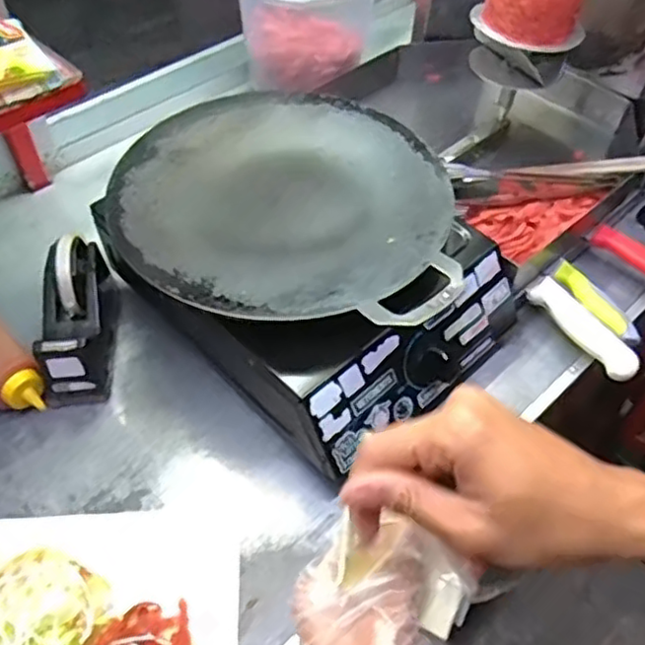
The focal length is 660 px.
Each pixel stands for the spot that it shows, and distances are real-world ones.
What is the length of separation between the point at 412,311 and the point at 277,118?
0.316 metres

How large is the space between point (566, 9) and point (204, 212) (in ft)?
1.552

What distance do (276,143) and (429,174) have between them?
17.2 centimetres

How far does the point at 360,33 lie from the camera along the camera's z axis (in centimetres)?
105.4

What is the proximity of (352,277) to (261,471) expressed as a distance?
0.210 m

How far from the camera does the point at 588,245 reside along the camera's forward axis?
81.9 centimetres

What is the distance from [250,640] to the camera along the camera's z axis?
54.2cm

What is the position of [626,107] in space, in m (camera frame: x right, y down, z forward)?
(0.415, -0.294, 0.906)

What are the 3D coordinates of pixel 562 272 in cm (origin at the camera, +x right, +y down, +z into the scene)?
(27.2, -5.6, 75.3)

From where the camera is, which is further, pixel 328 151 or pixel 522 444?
pixel 328 151

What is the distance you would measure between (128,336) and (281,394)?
9.25 inches

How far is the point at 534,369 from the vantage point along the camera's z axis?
723 millimetres

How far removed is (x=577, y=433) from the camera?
4.663ft

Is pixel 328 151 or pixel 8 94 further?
pixel 328 151

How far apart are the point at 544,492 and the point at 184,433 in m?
0.448

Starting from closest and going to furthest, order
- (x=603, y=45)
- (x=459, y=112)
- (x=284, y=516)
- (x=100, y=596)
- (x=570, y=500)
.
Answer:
(x=570, y=500) < (x=100, y=596) < (x=284, y=516) < (x=603, y=45) < (x=459, y=112)

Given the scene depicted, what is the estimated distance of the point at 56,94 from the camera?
581 millimetres

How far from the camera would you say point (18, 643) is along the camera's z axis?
1.639 feet

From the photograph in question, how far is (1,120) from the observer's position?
56.3 cm

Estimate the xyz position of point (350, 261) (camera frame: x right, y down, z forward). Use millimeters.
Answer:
(26, -56, 610)

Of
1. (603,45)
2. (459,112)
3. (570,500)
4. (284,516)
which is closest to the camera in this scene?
(570,500)

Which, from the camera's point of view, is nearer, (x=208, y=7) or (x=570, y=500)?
(x=570, y=500)

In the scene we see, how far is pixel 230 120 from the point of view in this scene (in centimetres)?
74.5
